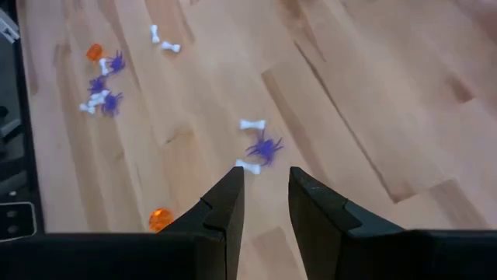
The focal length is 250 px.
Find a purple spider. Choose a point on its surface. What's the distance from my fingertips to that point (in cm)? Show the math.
Where the fingertips would meet: at (270, 181), depth ≈ 10.9 cm
Purple spider: at (265, 148), depth ≈ 23.1 cm
Ahead = object depth − fingertip depth = 23.1 − 10.9 = 12.2 cm
Right of the fingertips ≈ 0.7 cm
Down from the fingertips ≈ -0.9 cm
Total distance = √(ahead² + right² + down²) = √(12.2² + 0.7² + (-0.9)²) = 12.3 cm
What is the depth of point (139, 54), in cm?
31.1
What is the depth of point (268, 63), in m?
0.248
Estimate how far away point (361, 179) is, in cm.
19.9
